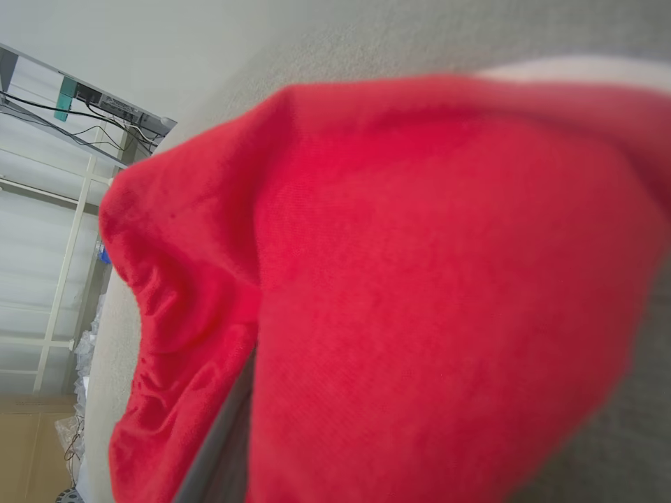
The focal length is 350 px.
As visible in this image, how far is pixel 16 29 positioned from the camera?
62.2 centimetres

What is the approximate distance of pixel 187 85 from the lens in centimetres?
77.2

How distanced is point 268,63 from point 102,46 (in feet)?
2.249

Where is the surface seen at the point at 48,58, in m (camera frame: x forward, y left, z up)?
(0.694, 0.636, 0.431)

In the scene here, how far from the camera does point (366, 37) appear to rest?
0.153 m

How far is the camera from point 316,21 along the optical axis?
19.8cm

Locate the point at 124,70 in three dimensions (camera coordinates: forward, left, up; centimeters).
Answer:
(73.7, 48.1, 41.3)

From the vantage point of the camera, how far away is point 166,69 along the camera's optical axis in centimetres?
72.5

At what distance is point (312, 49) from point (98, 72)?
825mm

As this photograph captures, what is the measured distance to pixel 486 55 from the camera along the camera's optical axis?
10.5cm

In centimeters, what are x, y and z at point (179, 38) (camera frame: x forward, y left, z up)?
(62.1, 29.5, 40.5)

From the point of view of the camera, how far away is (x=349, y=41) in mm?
162

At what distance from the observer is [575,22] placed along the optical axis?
89mm

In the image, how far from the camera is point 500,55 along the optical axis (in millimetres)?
101
